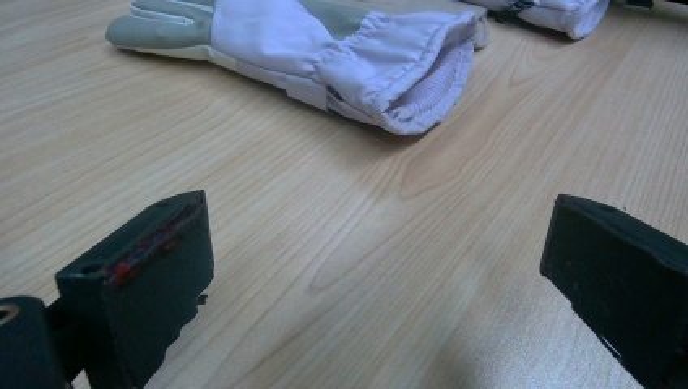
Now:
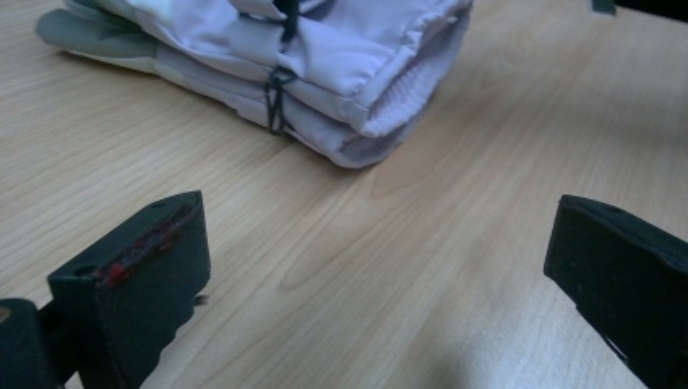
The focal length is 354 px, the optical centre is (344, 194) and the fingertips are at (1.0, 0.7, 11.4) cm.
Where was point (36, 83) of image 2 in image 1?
[98, 84]
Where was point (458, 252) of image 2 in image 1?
[488, 254]
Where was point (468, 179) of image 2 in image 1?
[498, 180]
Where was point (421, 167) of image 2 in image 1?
[449, 168]
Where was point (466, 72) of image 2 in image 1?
[493, 70]
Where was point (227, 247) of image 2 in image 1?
[259, 247]
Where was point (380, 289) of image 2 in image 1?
[409, 291]
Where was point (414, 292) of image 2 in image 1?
[444, 294]
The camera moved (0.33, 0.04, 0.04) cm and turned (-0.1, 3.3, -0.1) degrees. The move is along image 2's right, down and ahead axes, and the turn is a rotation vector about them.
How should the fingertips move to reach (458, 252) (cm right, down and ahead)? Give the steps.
Same point in image 1: (488, 254)
Lens distortion: small
With the camera's turn undone = (488, 254) rotated by (0.1, -3.3, 0.1) degrees = (465, 252)
Shift in x = 465 - 458 = 7 px, too small to triangulate
Depth ~ 14.4 cm
Right of the camera = (x - centre x) * depth / focal length = (458 - 344) * 14.4 / 354 = 4.6 cm
Down from the camera = (y - centre y) * depth / focal length = (252 - 194) * 14.4 / 354 = 2.4 cm
Offset = (right, down, depth) - fingertips = (4.6, 2.4, 14.4) - (1.0, 0.7, 11.4) = (3.6, 1.7, 3.0) cm
Would the fingertips close on that exact spot? no
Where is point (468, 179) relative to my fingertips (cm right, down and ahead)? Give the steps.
Same point in image 1: (498, 180)
Lens distortion: small
With the camera's turn undone = (498, 180) rotated by (0.1, -3.3, 0.1) degrees = (474, 180)
Shift in x = 474 - 468 = 6 px, too small to triangulate
Depth ~ 17.2 cm
Right of the camera = (x - centre x) * depth / focal length = (468 - 344) * 17.2 / 354 = 6.0 cm
Down from the camera = (y - centre y) * depth / focal length = (179 - 194) * 17.2 / 354 = -0.7 cm
Offset = (right, down, depth) - fingertips = (6.0, -0.7, 17.2) - (1.0, 0.7, 11.4) = (5.0, -1.4, 5.8) cm
Would the fingertips close on that exact spot? no
